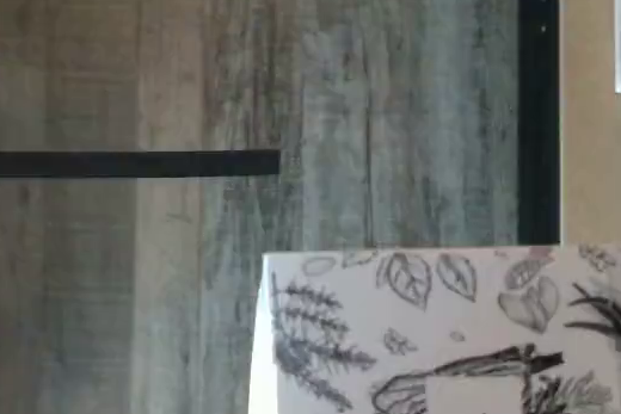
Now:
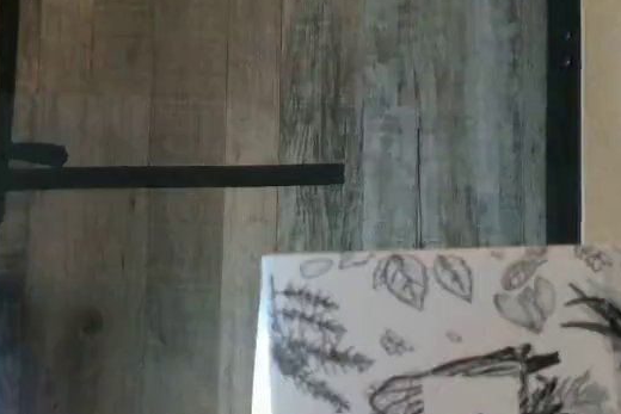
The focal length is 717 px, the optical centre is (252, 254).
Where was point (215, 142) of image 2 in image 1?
[126, 124]
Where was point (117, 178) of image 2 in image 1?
[7, 166]
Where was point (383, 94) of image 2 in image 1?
[327, 68]
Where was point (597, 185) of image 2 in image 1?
[577, 177]
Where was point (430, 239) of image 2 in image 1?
[382, 239]
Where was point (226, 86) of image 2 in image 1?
[139, 56]
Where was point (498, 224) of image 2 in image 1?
[462, 223]
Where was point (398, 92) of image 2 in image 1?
[344, 65]
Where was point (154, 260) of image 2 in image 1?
[52, 266]
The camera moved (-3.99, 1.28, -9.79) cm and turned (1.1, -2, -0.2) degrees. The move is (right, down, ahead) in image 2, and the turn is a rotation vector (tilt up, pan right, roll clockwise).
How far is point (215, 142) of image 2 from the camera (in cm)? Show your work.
Match in image 1: (126, 124)
Lens distortion: small
With the camera's turn undone = (126, 124) rotated by (-1.1, 2, 0.2) degrees = (152, 138)
Parallax in x = 152 - 215 = -63 px
Pixels from centre = 152 - 252 = -100 px
Depth = (focal length * move right - pixels from centre * move ahead) / parallax = (717 * (-3.99) - (-100) * (-9.79)) / (-63) = (-2860.83 - 979) / (-63) = -3839.83 / (-63) = 60.9 cm
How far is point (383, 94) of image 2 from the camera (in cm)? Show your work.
Match in image 1: (327, 68)
Lens distortion: small
With the camera's turn undone = (327, 68) rotated by (-1.1, 2, 0.2) degrees = (353, 82)
Parallax in x = 353 - 383 = -30 px
Pixels from centre = 353 - 252 = 101 px
Depth = (focal length * move right - pixels from centre * move ahead) / parallax = (717 * (-3.99) - 101 * (-9.79)) / (-30) = (-2860.83 - (-988.79)) / (-30) = -1872.04 / (-30) = 62.4 cm
